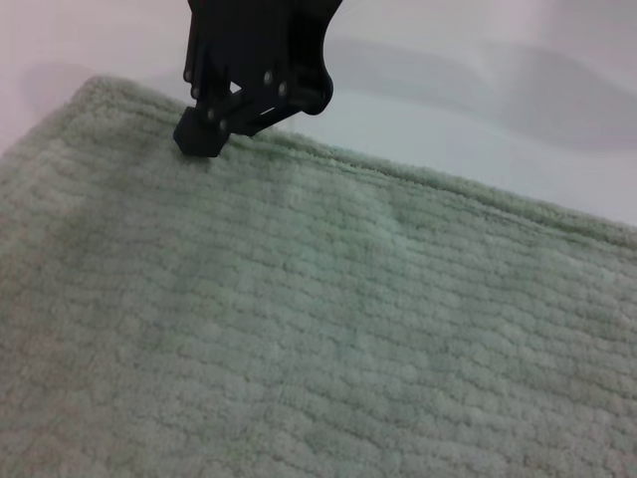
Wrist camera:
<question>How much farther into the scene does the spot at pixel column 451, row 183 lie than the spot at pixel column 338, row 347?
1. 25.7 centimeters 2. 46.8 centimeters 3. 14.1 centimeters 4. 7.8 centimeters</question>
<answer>4.</answer>
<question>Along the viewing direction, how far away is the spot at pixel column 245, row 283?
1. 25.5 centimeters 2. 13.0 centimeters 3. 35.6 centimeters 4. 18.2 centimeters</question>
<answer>1.</answer>
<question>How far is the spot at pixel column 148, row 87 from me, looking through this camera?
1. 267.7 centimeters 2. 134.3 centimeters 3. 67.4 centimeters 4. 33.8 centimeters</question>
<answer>4.</answer>
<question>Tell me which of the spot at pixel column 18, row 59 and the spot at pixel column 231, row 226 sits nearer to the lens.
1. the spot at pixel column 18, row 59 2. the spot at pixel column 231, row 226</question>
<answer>2.</answer>
